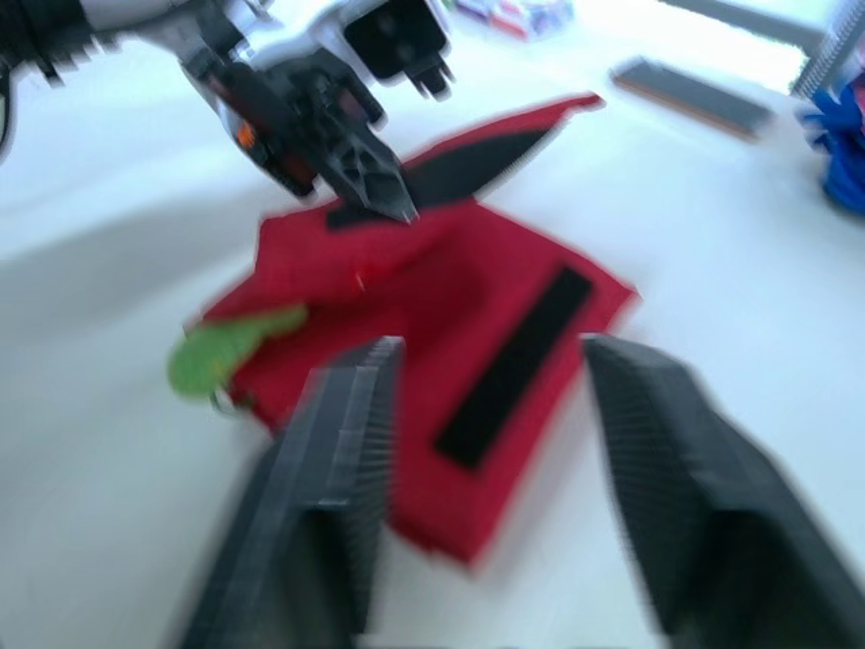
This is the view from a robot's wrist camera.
Vertical direction in the photo, the red first-aid pouch near x=491, y=303 to the black strip near x=473, y=431: down.
Given the location of the black strip near x=473, y=431, the move that brings the green tag near x=203, y=364 there in camera terms is 11.2 cm to the right, 2.7 cm down and 0.1 cm back.
The red first-aid pouch near x=491, y=303 is placed, relative to the green tag near x=203, y=364, to the right in this shot.
